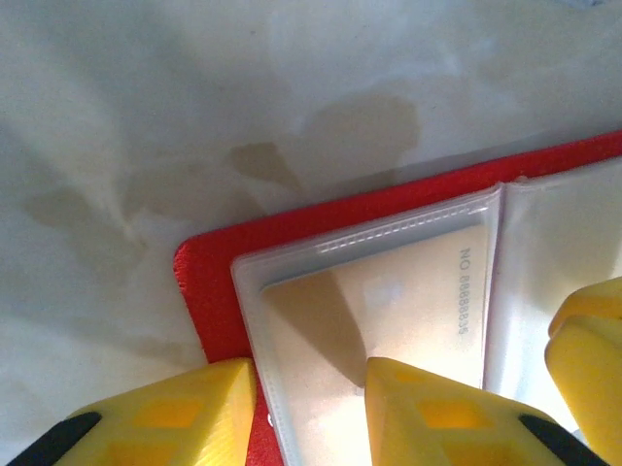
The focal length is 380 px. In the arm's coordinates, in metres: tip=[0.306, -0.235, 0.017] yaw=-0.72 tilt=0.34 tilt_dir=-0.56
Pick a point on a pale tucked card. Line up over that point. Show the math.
Pale tucked card: pixel (389, 311)
Where the gripper would land: (307, 375)
Error right in the image ≈ 0.020 m
Error up in the image ≈ 0.017 m
Image right, in the arm's axes = (cos(yaw), sin(yaw)) = (cos(-0.72), sin(-0.72)) = (0.752, -0.659)
Image up, in the arm's axes = (-sin(yaw), cos(yaw)) = (0.659, 0.752)
Move = error right * image right + error up * image up = 0.020 * (0.752, -0.659) + 0.017 * (0.659, 0.752) = (0.026, 0.000) m
Goal = tip + move = (0.306, -0.235) + (0.026, 0.000) = (0.332, -0.235) m
Distance to move = sqrt(0.026^2 + 0.000^2) = 0.026 m
Lined up before moving (within 0.02 m)? 0.026 >= 0.02, so no
